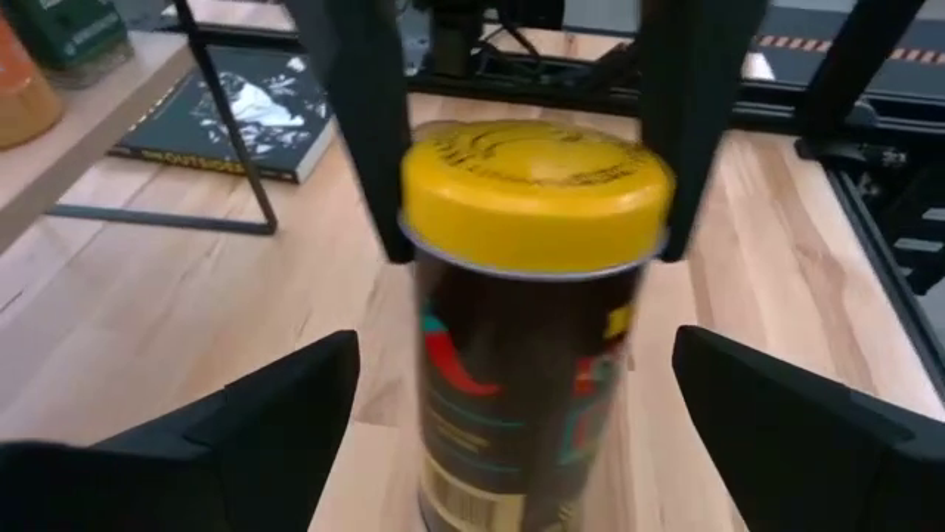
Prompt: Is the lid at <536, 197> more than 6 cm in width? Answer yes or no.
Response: no

